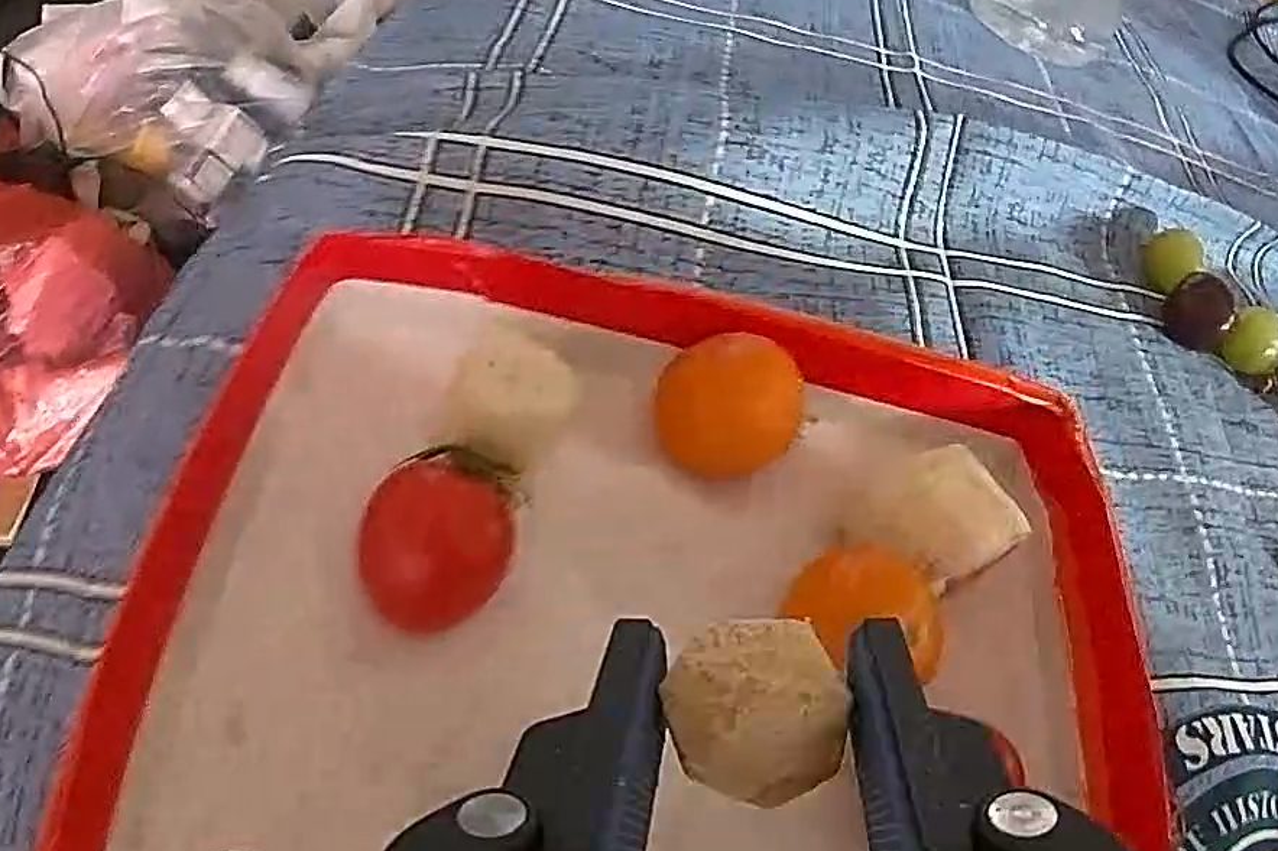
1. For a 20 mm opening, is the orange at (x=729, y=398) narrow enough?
No.
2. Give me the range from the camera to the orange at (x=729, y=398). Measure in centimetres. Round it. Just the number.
20
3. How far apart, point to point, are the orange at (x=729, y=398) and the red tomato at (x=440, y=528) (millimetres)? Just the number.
70
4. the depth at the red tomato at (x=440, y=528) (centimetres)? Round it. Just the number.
16
